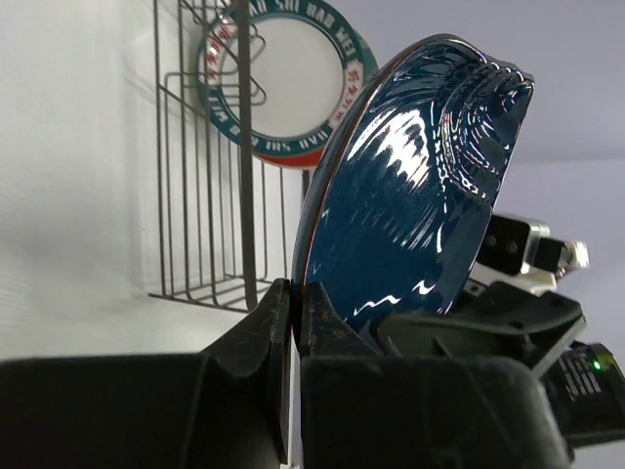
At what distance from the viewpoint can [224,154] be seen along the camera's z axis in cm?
53.1

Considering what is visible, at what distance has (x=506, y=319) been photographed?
204 millimetres

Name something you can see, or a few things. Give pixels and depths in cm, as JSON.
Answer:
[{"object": "white lettered plate", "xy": [283, 88], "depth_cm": 45.4}]

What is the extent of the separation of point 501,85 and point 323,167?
5.18 inches

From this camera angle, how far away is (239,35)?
296mm

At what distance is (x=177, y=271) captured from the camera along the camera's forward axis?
0.399m

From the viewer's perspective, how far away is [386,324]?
0.170 m

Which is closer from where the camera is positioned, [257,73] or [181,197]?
[181,197]

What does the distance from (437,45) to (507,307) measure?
15.2 cm

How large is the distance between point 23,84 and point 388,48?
1.938 ft

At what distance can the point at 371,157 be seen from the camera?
164 millimetres

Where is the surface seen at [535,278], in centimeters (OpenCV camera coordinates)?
(15.4, 2.7, 26.5)

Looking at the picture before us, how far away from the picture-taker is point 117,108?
12.47 inches

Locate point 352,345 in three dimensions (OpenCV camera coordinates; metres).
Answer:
(0.008, 0.022, 0.081)

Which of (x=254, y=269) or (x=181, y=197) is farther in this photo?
(x=181, y=197)

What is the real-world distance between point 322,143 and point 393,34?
32.5cm

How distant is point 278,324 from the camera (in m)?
0.098

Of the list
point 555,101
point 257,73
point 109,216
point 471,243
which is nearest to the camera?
point 471,243
